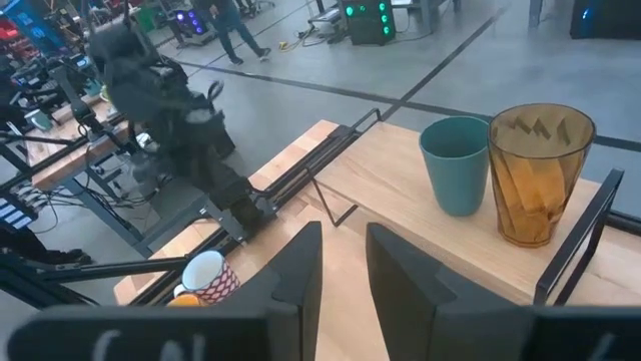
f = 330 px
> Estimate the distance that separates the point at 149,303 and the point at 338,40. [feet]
12.7
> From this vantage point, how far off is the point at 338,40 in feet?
13.1
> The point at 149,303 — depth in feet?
2.3
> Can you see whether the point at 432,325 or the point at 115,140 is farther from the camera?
point at 115,140
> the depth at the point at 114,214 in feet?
5.9
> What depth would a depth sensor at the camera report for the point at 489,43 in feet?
9.1
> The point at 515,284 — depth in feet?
1.2
